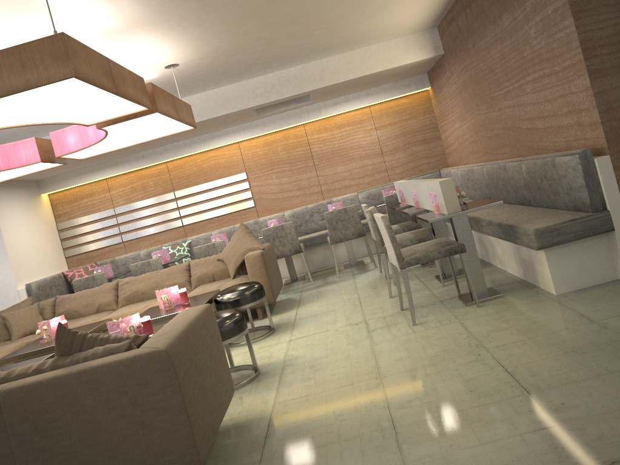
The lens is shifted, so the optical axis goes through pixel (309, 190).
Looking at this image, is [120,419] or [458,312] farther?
[458,312]

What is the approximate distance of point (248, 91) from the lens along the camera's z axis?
6318 mm

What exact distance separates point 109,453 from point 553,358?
77.6 inches

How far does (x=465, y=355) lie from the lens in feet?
9.26

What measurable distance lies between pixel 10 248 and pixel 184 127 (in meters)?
3.26

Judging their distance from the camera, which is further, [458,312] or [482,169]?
[482,169]

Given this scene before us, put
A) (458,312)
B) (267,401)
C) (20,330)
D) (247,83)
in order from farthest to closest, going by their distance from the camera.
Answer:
(247,83) → (20,330) → (458,312) → (267,401)

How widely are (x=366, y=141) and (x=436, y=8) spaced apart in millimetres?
2464

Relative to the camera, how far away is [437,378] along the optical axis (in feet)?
8.64

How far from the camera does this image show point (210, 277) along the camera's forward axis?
544 centimetres

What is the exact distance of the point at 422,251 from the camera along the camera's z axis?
11.9ft

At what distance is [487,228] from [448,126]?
9.66 feet

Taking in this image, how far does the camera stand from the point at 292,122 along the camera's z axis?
7406 mm

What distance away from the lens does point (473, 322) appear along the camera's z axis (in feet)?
10.9

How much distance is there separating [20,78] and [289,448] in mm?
2152

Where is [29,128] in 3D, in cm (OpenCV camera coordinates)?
(-304, -68, 582)

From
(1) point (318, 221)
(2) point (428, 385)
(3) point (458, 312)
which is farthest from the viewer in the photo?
(1) point (318, 221)

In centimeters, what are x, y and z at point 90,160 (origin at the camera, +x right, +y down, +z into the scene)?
(-287, -39, 699)

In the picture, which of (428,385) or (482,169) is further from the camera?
(482,169)

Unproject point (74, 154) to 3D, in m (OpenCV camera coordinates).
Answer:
(-2.09, -0.32, 4.76)

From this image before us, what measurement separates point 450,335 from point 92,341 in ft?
6.53

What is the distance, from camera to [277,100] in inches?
251

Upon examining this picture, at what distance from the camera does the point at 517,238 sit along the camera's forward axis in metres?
3.59
